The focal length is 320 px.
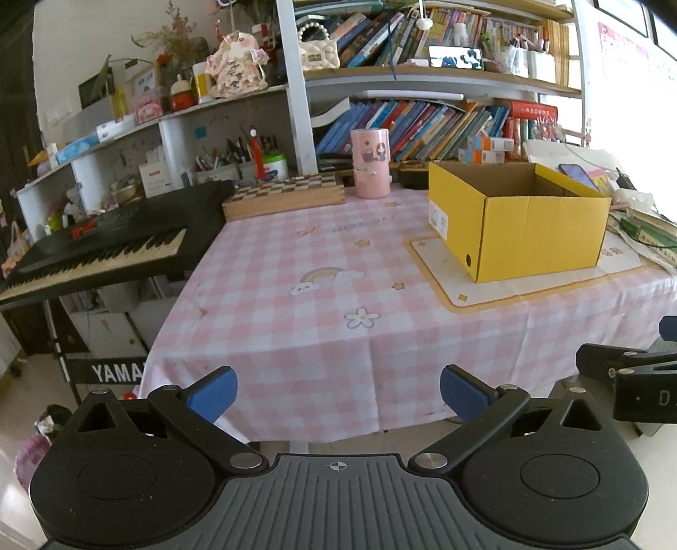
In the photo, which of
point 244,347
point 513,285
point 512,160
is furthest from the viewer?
point 512,160

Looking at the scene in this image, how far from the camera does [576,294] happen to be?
345 mm

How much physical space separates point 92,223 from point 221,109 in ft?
1.903

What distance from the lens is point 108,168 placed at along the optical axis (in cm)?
93.2

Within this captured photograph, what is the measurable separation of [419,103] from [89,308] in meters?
1.470

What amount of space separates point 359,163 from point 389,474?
0.710m

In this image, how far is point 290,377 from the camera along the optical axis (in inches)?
14.06

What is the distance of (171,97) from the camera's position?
678mm

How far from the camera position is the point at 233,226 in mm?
668

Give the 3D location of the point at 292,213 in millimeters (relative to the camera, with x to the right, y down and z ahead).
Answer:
(-108, -175, 688)

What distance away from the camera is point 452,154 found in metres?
0.870

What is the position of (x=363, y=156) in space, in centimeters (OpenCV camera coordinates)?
(5.1, -30.4, 66.7)

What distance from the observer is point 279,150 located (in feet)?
3.218

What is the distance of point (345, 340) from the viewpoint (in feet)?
1.098

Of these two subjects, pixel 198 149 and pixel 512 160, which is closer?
pixel 512 160

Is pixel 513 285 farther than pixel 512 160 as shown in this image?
No

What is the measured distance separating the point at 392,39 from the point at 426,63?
0.124 m
